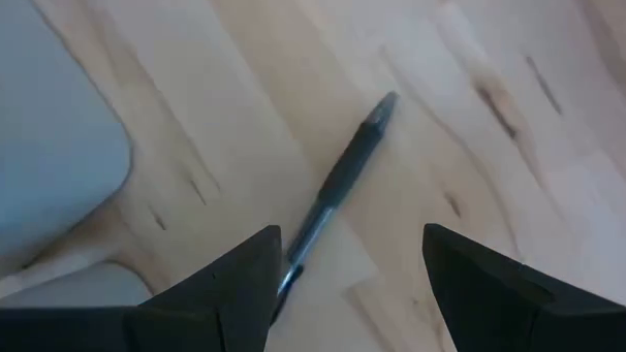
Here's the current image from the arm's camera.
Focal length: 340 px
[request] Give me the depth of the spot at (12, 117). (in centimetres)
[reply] 11.0
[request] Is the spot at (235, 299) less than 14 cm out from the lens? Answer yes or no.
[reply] Yes
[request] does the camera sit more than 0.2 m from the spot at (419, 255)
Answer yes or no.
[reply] No
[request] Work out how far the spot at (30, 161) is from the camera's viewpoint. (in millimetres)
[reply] 109
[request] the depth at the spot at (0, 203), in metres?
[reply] 0.102
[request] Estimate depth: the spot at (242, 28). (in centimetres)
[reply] 15.3
